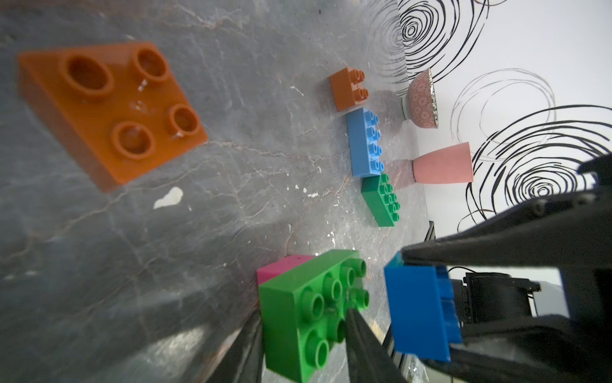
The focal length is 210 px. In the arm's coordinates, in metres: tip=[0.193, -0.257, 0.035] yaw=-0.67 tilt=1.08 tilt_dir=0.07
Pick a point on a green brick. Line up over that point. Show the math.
Green brick: at (291, 291)
Going straight down, the gripper lands at: (303, 315)
Error right in the picture ≈ -0.018 m
Error up in the picture ≈ 0.015 m
Picture right, in the arm's axes = (cos(yaw), sin(yaw)) = (cos(-0.67), sin(-0.67)) = (0.784, -0.621)
Picture up, in the arm's axes = (-sin(yaw), cos(yaw)) = (0.621, 0.784)
Move = error right × picture right + error up × picture up = -0.018 × (0.784, -0.621) + 0.015 × (0.621, 0.784) = (-0.005, 0.023) m
New position = tip + move = (0.193, -0.257) + (-0.005, 0.023) = (0.188, -0.234) m
Distance to move = √((-0.005)² + 0.023²) = 0.024 m
Lined up before moving (within 0.02 m)? 0.024 ≥ 0.02, so no
